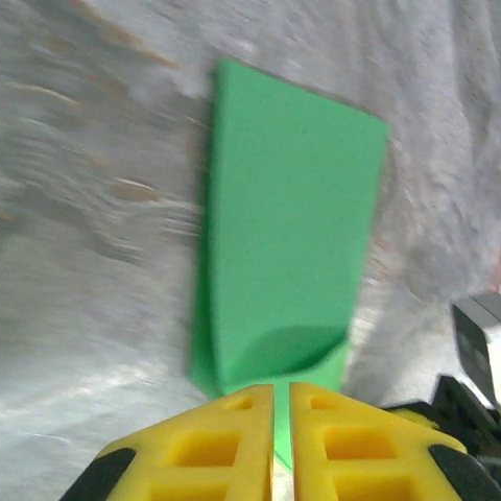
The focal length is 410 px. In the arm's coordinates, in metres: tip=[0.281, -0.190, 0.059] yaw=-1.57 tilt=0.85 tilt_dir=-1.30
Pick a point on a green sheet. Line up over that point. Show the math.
Green sheet: pixel (296, 157)
Going straight down, the gripper lands at: (159, 338)
Gap right in the picture: about 0.061 m
Gap up in the picture: about 0.053 m
Picture right, in the arm's axes = (cos(yaw), sin(yaw)) = (cos(-1.57), sin(-1.57)) = (0.001, -1.000)
Picture up, in the arm's axes = (-sin(yaw), cos(yaw)) = (1.000, 0.001)
Move = gap right * picture right + gap up * picture up = 0.061 * (0.001, -1.000) + 0.053 * (1.000, 0.001) = (0.053, -0.061) m
New position = tip + move = (0.281, -0.190) + (0.053, -0.061) = (0.334, -0.251) m
Length of the move = sqrt(0.053^2 + (-0.061)^2) = 0.081 m
Lined up before moving (within 0.02 m)? 0.081 >= 0.02, so no
